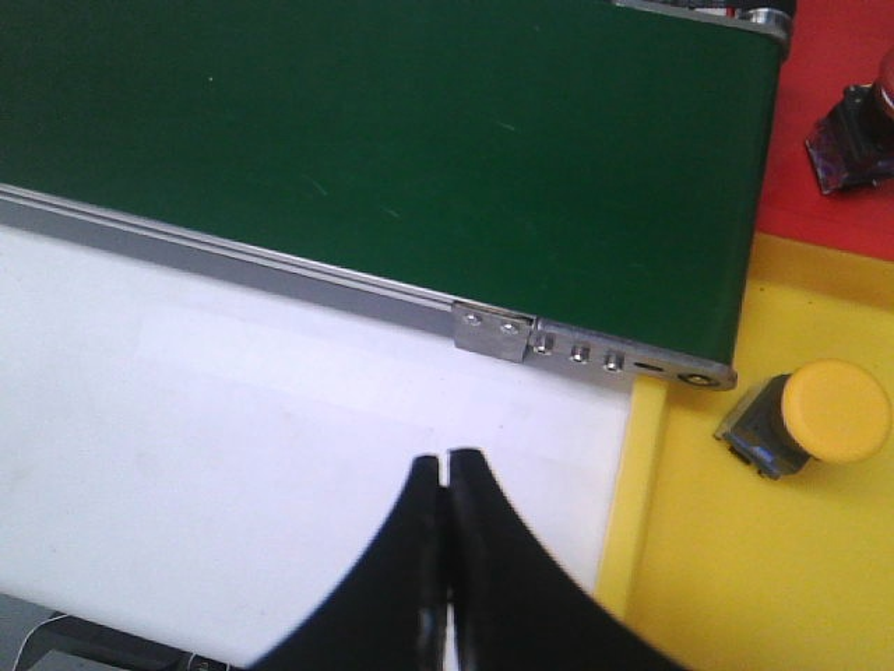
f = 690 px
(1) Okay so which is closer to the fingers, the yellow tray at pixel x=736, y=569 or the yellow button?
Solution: the yellow button
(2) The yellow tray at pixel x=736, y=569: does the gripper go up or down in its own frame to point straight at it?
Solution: down
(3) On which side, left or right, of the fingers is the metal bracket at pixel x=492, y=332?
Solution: right
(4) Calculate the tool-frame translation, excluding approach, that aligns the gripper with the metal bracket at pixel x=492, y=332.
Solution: 1.7 cm right, 3.7 cm down
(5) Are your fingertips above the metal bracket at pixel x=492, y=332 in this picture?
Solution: no
